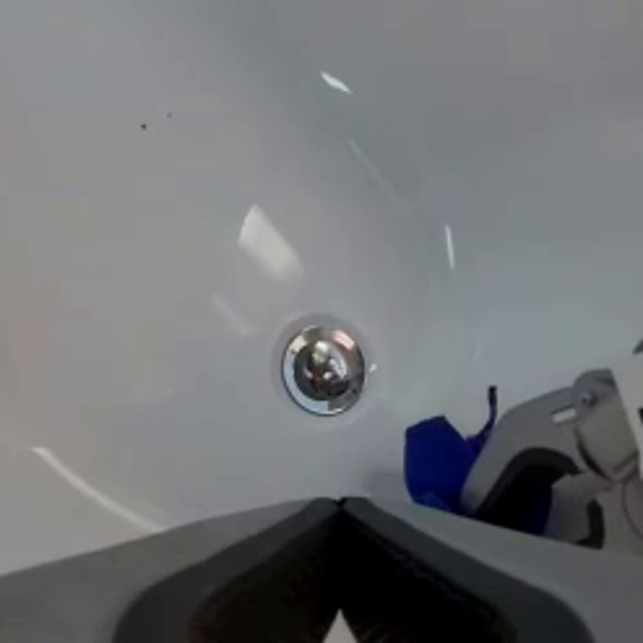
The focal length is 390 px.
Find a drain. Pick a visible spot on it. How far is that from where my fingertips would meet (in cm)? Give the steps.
Where the fingertips would meet: at (370, 500), depth ≈ 11.0 cm
Drain: at (321, 368), depth ≈ 35.6 cm
Ahead = object depth - fingertip depth = 35.6 - 11.0 = 24.6 cm
Right of the fingertips ≈ -2.8 cm
Down from the fingertips ≈ -0.9 cm
Distance = √(ahead² + right² + down²) = √(24.6² + (-2.8)² + (-0.9)²) = 24.8 cm
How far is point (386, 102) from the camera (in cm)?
34.6
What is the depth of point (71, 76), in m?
0.304
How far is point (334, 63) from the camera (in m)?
0.348
